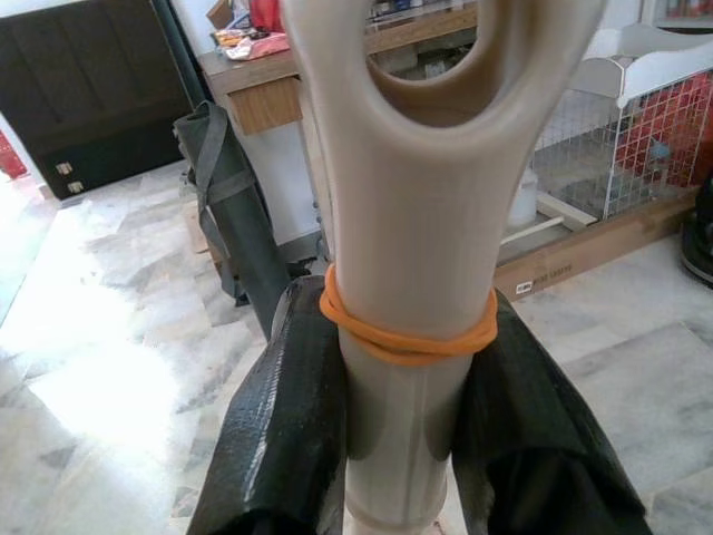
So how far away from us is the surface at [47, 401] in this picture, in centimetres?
123 cm
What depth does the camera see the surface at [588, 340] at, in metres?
1.04 m
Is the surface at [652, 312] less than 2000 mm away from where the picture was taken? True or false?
true
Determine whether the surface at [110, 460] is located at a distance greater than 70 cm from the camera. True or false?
true
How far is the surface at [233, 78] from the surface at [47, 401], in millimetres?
1017 mm
